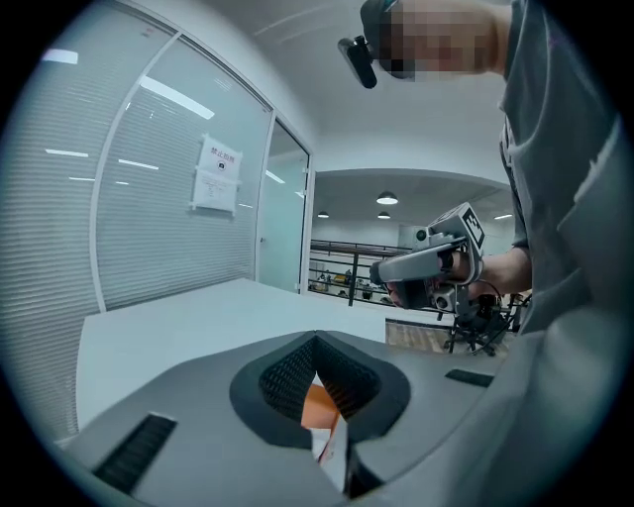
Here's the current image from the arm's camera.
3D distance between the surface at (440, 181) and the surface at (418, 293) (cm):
517
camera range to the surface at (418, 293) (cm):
19
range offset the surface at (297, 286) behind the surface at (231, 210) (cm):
129
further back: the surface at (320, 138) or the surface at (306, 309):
surface at (320, 138)
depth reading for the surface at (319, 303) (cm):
78
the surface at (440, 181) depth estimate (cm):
337
